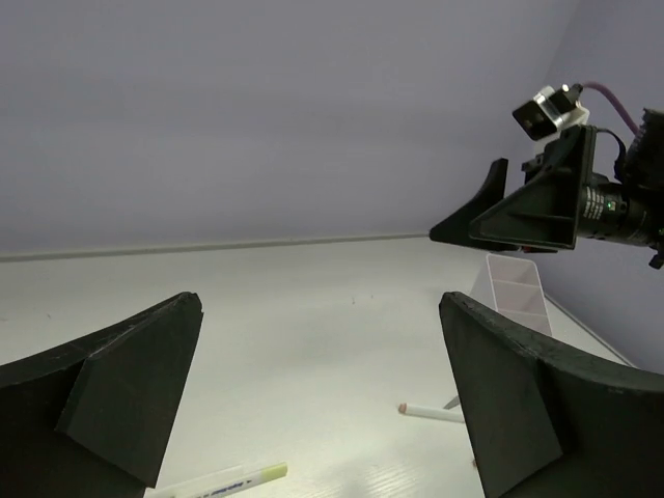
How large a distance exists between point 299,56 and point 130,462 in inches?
27.74

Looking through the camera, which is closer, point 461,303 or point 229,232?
point 461,303

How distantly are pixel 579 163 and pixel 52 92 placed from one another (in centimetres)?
67.5

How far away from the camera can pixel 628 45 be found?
0.773 m

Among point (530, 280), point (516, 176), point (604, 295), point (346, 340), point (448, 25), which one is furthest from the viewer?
point (516, 176)

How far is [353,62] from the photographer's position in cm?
73.2

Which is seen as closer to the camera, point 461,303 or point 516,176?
point 461,303

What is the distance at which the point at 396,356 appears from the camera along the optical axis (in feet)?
2.094

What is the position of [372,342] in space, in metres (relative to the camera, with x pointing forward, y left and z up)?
(0.654, -0.061, -0.142)

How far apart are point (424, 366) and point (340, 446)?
205mm

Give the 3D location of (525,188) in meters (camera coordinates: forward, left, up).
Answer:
(0.328, -0.155, 0.054)

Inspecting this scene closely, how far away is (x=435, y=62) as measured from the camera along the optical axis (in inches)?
31.33

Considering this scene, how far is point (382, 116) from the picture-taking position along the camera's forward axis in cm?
81.9

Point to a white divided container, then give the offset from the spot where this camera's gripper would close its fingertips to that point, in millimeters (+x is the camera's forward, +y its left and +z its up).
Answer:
(516, 293), offset (546, -318, -50)

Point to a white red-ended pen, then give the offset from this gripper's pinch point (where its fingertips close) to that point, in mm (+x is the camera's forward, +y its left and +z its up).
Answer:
(430, 413), offset (409, -137, -203)

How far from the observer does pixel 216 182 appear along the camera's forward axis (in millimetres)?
756

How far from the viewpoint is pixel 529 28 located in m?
0.838

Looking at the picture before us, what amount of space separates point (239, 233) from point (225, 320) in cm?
26.0

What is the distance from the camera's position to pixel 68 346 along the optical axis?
0.095 metres
